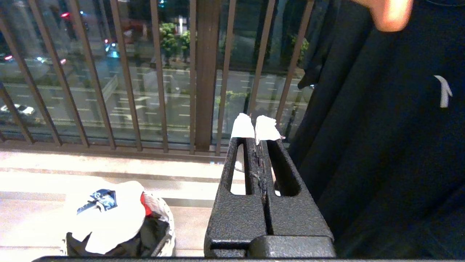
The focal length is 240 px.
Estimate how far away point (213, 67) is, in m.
0.903
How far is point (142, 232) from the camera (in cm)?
79.0
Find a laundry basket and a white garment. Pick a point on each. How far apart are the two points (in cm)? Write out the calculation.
Laundry basket: at (165, 225), depth ~ 79.9 cm
White garment: at (108, 215), depth ~ 76.5 cm
Gap across the image ~ 18.4 cm
Depth gap = 79.9 - 76.5 = 3.4 cm
Total distance = sqrt(gap across the image**2 + depth gap**2) = sqrt(18.4**2 + 3.4**2) = 18.7 cm
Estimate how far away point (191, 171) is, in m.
1.135
